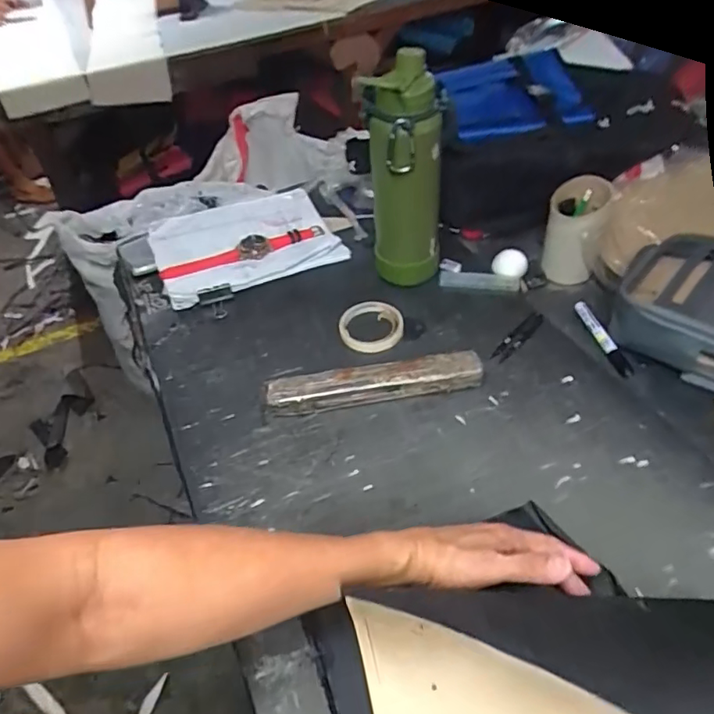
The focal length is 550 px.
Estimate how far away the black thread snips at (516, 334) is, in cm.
71.6
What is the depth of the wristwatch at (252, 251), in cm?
88.6
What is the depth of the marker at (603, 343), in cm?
72.5
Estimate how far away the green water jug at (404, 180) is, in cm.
73.4
